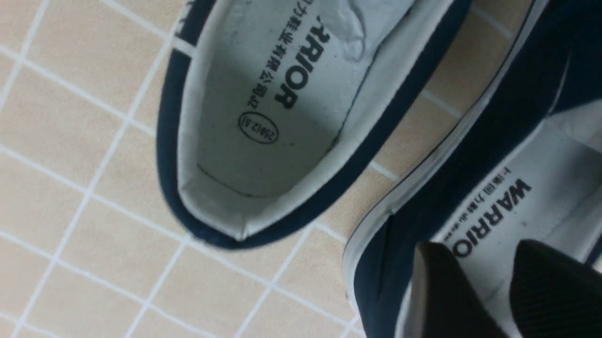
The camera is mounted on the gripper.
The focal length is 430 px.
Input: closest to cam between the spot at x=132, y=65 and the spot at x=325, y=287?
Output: the spot at x=132, y=65
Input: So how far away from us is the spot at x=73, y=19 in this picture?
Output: 18.2 cm
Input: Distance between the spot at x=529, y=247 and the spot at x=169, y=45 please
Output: 15.7 cm
